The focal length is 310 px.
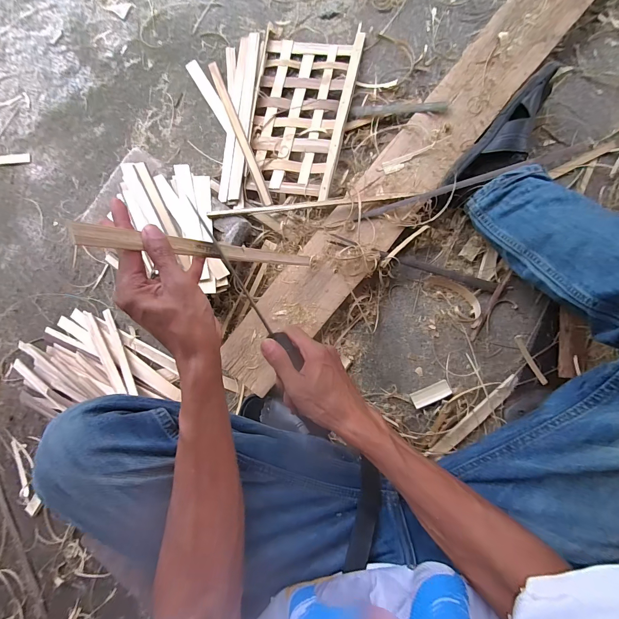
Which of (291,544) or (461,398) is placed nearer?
(291,544)

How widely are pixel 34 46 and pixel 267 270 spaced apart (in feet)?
2.660

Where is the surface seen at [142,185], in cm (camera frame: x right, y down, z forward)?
(-30.0, -22.4, 56.1)

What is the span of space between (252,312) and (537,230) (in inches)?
18.96

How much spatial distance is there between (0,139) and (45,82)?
0.174m

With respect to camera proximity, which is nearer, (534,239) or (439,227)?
(534,239)

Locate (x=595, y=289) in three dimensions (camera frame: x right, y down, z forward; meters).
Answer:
(0.352, -0.025, 0.384)

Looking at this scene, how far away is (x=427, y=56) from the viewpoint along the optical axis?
2.098ft

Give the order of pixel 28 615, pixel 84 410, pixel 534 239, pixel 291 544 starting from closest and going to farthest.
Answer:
pixel 84 410 < pixel 291 544 < pixel 534 239 < pixel 28 615

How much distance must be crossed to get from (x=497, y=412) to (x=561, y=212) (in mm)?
346

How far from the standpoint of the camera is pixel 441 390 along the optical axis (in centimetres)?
58.9

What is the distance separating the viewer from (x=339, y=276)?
58.5 centimetres

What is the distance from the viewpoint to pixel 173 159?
703 mm

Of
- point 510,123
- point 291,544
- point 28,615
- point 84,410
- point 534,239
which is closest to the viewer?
point 84,410

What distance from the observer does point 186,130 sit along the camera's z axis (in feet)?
2.313

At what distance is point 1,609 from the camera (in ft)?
2.115

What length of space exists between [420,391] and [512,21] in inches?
27.50

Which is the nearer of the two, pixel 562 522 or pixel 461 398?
pixel 562 522

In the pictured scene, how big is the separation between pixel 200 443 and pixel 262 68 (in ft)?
2.472

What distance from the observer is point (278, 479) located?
0.353 m

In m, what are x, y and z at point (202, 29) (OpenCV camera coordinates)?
(-0.245, -0.639, 0.710)

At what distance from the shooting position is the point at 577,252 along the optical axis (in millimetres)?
418

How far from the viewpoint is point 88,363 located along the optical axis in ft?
2.192
